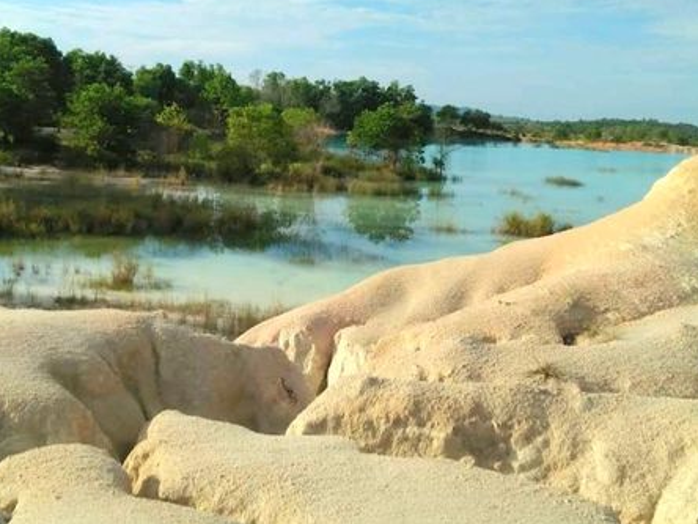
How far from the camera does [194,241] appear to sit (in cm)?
2806

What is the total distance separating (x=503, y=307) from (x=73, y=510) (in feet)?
18.6

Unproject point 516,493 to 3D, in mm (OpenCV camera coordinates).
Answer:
(801, 1105, 4723)

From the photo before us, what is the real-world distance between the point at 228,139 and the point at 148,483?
4705 cm

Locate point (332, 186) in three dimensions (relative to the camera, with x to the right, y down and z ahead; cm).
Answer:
(-80, -366, 4721)

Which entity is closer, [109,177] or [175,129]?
[109,177]

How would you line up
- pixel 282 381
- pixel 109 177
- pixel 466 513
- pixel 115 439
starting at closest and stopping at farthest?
1. pixel 466 513
2. pixel 115 439
3. pixel 282 381
4. pixel 109 177

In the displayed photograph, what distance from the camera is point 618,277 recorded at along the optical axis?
32.6 feet

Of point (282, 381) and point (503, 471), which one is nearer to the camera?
point (503, 471)

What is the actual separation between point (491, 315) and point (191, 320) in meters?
8.60

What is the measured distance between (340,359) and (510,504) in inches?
217

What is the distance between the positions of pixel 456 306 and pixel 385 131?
4870cm

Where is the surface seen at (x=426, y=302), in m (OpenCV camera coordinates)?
(0.90, 0.47, 11.28)

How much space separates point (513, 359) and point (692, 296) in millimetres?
3323

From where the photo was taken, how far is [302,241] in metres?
29.3

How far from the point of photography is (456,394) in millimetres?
6009

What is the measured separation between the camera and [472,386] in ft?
20.3

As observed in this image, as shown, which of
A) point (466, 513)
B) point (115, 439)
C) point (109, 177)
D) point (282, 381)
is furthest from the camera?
point (109, 177)

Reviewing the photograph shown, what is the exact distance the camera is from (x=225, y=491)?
468 cm

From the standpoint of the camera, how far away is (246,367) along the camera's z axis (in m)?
8.56

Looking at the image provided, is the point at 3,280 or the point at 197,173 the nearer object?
the point at 3,280

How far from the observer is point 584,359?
7279mm

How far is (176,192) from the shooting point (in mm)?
38268
